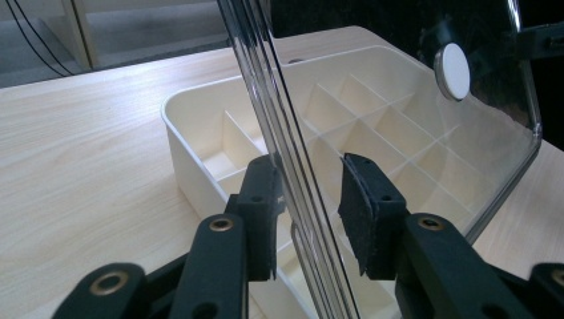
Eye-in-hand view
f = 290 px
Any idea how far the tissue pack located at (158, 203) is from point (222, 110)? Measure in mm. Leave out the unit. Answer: tissue pack not visible
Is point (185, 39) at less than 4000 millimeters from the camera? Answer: yes
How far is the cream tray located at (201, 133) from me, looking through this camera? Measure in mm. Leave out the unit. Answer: 248
